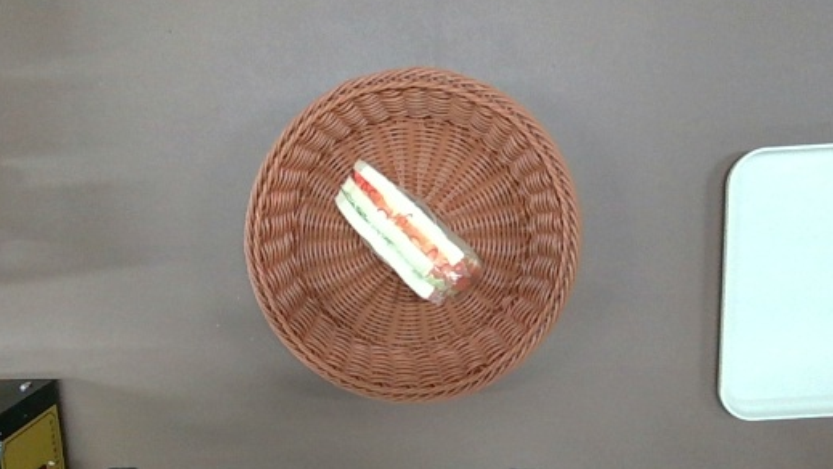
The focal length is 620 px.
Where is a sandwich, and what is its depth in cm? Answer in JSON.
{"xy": [410, 230], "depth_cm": 49.7}
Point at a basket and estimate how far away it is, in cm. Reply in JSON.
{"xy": [286, 272], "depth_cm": 58.1}
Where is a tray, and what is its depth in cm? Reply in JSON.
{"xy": [808, 281], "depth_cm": 59.4}
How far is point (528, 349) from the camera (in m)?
0.561
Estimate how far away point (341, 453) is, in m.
0.642
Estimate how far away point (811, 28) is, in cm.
55.6
